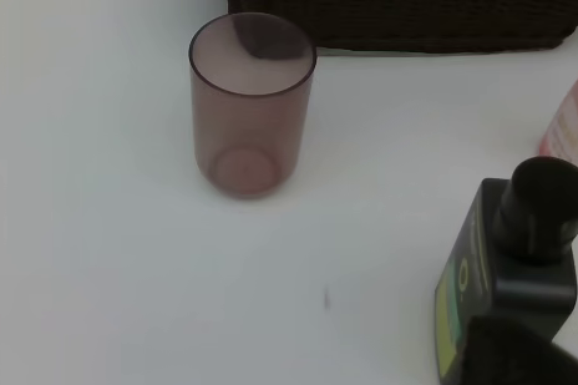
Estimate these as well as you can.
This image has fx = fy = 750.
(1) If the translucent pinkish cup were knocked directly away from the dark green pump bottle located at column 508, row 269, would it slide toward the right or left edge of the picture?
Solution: Left.
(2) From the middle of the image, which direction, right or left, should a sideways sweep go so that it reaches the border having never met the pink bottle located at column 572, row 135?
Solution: Left.
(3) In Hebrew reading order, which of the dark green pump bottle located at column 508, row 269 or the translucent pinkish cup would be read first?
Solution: The dark green pump bottle.
